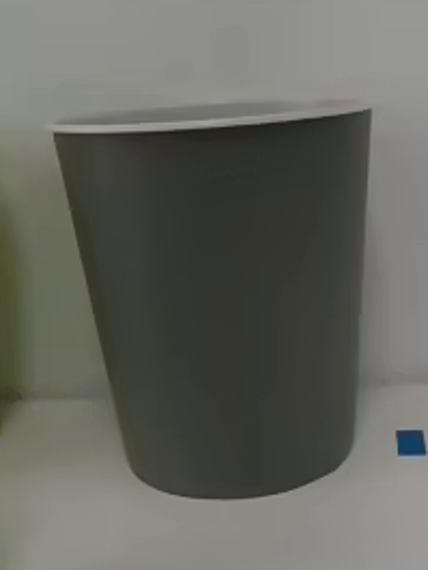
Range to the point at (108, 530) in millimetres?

492 mm

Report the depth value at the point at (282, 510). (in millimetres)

494 mm

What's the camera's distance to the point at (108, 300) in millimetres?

505 mm

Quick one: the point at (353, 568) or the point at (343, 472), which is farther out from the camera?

the point at (343, 472)

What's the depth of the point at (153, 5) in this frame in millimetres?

603 mm

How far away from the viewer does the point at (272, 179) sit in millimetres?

446 mm

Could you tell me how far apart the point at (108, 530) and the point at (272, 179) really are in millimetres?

222 mm

